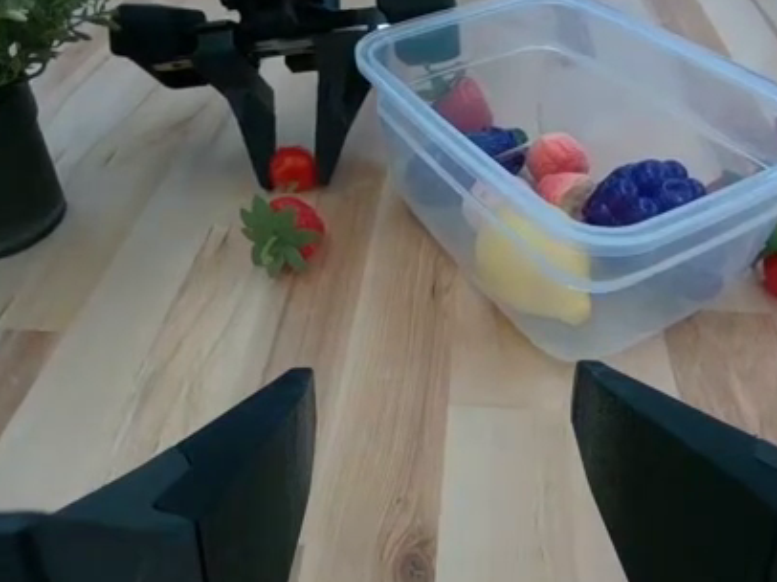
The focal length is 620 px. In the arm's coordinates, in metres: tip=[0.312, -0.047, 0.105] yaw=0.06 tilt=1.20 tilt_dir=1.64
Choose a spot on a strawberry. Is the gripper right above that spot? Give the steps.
Strawberry: pixel (464, 104)
Going straight down, the gripper lands: below the image
Gap right in the image ≈ 0.029 m
Gap up in the image ≈ 0.229 m
Image right, in the arm's axes = (cos(yaw), sin(yaw)) = (cos(0.06), sin(0.06)) = (0.998, 0.060)
Image up, in the arm's axes = (-sin(yaw), cos(yaw)) = (-0.060, 0.998)
Move = gap right × image right + gap up × image up = 0.029 × (0.998, 0.060) + 0.229 × (-0.060, 0.998) = (0.015, 0.230) m
Goal = tip + move = (0.312, -0.047) + (0.015, 0.230) = (0.327, 0.183) m
Distance to move = √(0.015² + 0.230²) = 0.230 m
Lined up (within 0.02 m)? 0.230 ≥ 0.02, so no
